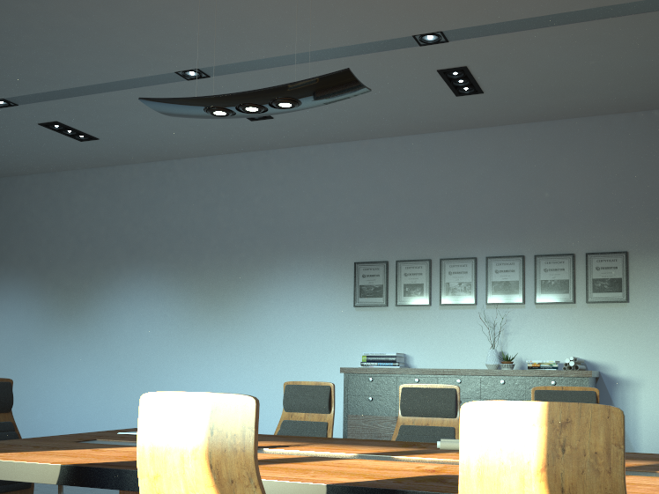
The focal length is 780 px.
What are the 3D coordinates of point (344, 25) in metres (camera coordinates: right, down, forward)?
(0.12, -1.61, 5.86)

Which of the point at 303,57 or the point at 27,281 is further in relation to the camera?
the point at 27,281

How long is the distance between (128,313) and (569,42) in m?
6.02

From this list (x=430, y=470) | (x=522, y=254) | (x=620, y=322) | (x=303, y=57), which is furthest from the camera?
(x=522, y=254)

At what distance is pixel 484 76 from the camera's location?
22.1ft

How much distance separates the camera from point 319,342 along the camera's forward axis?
8.46 m

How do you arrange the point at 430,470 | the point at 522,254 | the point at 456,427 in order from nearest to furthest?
the point at 430,470, the point at 456,427, the point at 522,254

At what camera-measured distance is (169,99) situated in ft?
13.5

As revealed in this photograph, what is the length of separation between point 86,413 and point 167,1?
5788mm

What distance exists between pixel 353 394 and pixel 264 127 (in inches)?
115

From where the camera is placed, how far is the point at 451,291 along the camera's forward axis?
26.0 feet

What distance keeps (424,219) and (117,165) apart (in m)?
4.08

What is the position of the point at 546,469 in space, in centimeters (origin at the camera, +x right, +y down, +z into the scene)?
(52, 53, 182)

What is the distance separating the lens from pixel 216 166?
9344 mm

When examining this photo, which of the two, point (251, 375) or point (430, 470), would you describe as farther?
point (251, 375)

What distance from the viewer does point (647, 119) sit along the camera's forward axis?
7.44 meters

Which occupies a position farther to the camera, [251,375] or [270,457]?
[251,375]

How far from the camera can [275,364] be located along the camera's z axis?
863cm

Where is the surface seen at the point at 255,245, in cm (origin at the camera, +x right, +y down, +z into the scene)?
(-84, -2, 896)

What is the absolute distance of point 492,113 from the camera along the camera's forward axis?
7.65 m

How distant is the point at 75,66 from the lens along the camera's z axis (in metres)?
6.78

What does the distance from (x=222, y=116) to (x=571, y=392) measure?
257cm

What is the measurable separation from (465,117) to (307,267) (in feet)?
7.72
